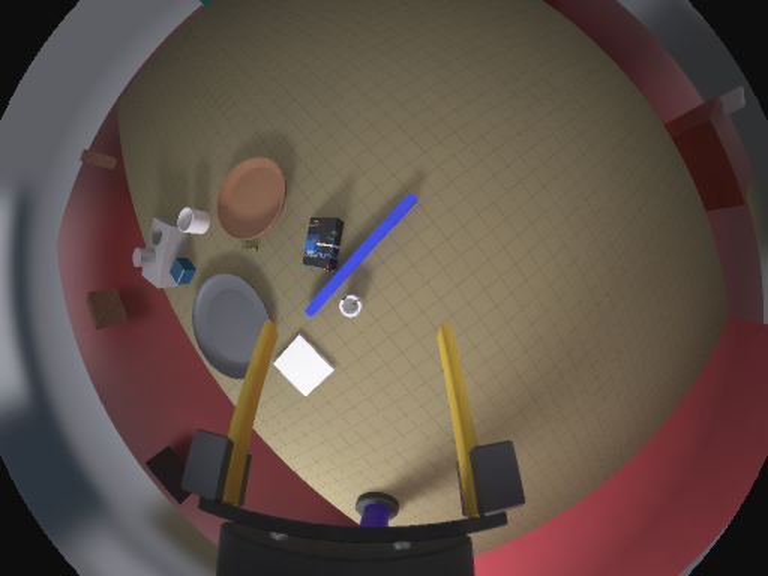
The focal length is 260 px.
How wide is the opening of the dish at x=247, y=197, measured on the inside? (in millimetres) 138 mm
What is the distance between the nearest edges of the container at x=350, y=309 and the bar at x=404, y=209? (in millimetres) 19 mm
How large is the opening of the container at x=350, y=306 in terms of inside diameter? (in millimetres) 23 mm
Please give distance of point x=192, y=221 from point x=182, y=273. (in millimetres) 101 mm
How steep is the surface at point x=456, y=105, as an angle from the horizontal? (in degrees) 0 degrees
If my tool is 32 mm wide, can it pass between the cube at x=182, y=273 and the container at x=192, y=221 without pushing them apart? yes
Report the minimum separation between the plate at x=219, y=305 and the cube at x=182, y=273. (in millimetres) 42 mm
